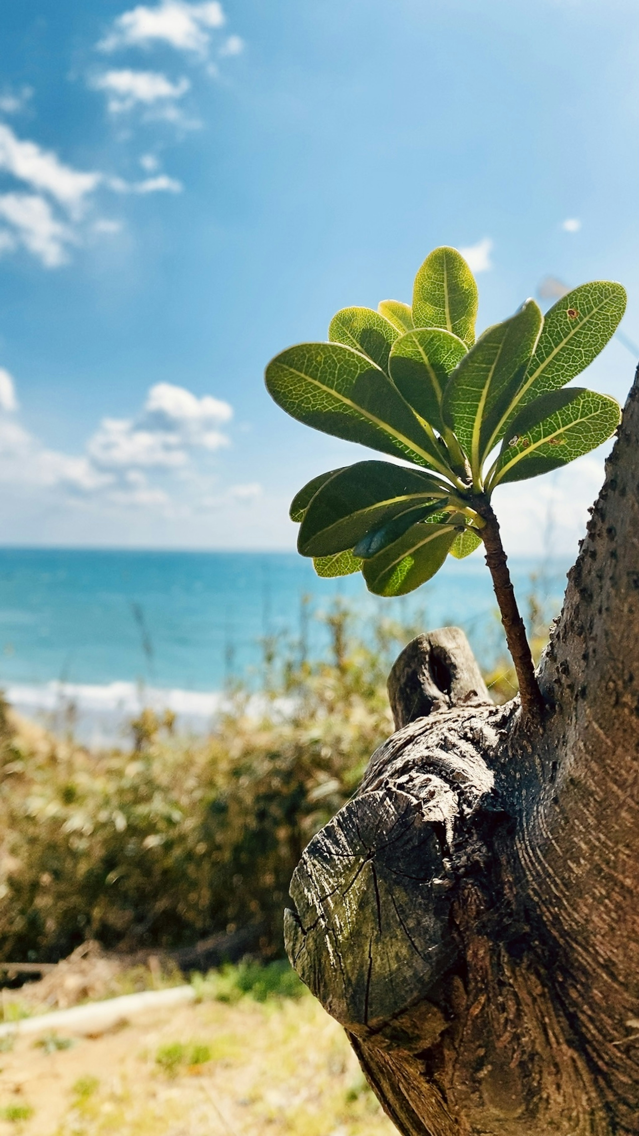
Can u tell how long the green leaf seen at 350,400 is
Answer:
Approx. 0.071 m.
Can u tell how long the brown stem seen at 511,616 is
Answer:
Approx. 0.079 m.
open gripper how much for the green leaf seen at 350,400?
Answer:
Approx. 0.027 m.
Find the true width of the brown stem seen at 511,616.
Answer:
Approx. 0.006 m.
